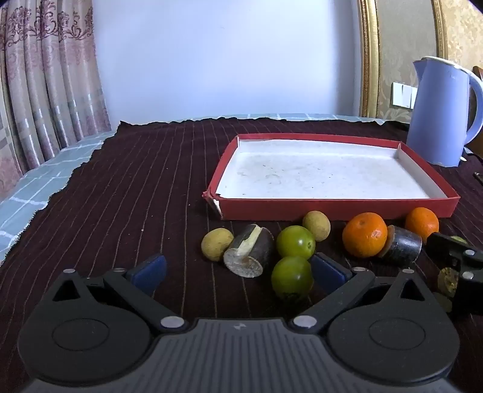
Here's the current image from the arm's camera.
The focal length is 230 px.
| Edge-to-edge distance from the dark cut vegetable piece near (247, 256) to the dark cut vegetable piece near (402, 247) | 9.4 cm |
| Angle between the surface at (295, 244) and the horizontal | 25 deg |
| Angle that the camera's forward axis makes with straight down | 57 deg |
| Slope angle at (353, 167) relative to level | 1 deg |
